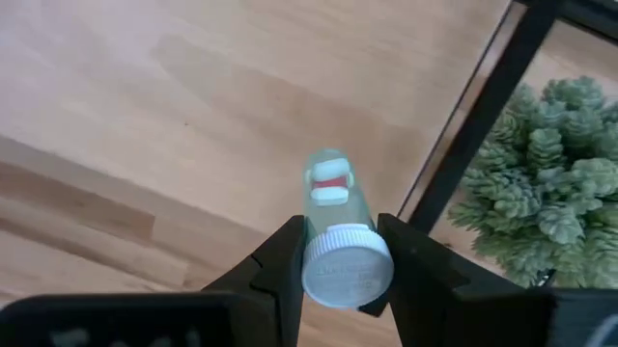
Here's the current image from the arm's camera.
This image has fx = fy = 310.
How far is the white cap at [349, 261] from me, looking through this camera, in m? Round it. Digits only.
0.08
